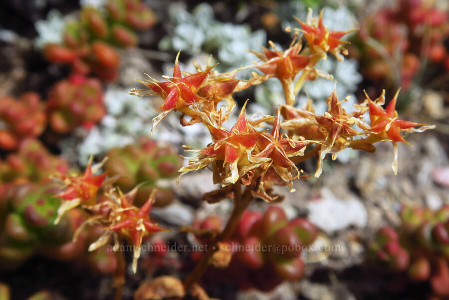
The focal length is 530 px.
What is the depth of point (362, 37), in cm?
17.9
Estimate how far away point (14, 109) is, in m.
0.152
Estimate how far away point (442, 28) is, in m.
0.187
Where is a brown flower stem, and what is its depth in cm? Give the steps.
Location: (222, 236)
Edges: (186, 291), (248, 190)
Apparent size = sqrt((248 - 186)^2 + (291 - 190)^2) = 119 px
True size: about 2.3 cm
Distance from the camera = focal length * true size / apparent size = 530 * 2.3 / 119 = 10.2 cm
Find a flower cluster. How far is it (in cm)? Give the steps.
Location: (301, 125)
Edges: (156, 118), (428, 128)
Apparent size = sqrt((428 - 156)^2 + (128 - 118)^2) = 272 px
True size: about 4.4 cm
Distance from the camera = focal length * true size / apparent size = 530 * 4.4 / 272 = 8.6 cm
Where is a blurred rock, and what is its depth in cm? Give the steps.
Location: (336, 212)
Edges: (309, 209), (367, 216)
Apparent size = sqrt((367 - 309)^2 + (216 - 209)^2) = 58 px
True size: about 1.7 cm
Distance from the camera = focal length * true size / apparent size = 530 * 1.7 / 58 = 15.5 cm
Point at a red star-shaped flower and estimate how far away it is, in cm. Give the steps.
Location: (229, 151)
Edges: (184, 172), (257, 131)
Apparent size = sqrt((257 - 184)^2 + (172 - 131)^2) = 84 px
True size: about 1.3 cm
Distance from the camera = focal length * true size / apparent size = 530 * 1.3 / 84 = 8.2 cm
